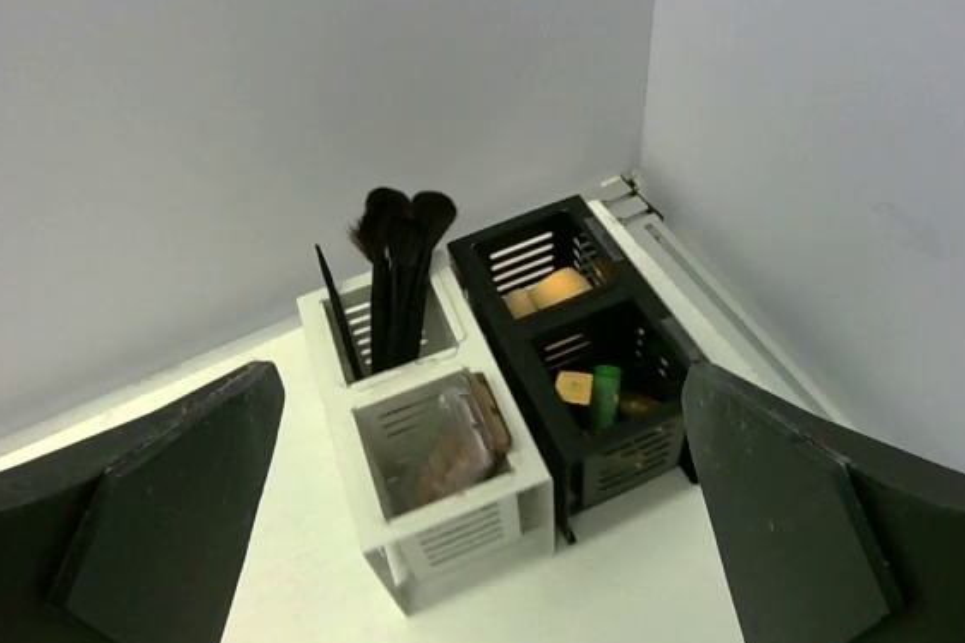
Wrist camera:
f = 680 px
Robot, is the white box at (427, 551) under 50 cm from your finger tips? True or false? true
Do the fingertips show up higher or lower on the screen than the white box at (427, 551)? higher
